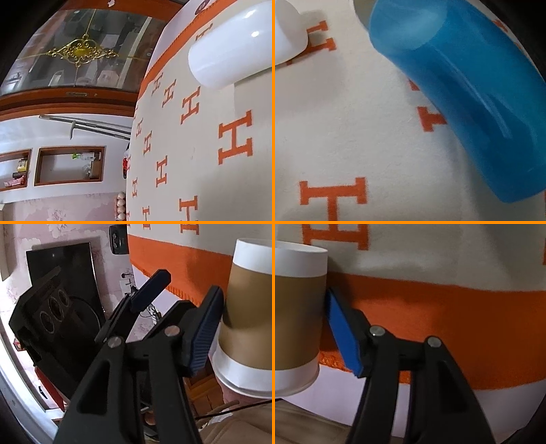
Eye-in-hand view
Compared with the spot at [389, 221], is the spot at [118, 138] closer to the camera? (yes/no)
no
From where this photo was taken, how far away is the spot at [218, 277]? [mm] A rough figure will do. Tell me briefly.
Roughly 207 mm.
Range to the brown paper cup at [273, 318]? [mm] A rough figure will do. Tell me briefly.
96 mm, roughly.
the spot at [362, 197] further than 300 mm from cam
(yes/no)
no
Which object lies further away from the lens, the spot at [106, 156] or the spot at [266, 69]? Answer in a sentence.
The spot at [106, 156] is further.
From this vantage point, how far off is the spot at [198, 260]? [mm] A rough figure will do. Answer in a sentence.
I'd estimate 228 mm.
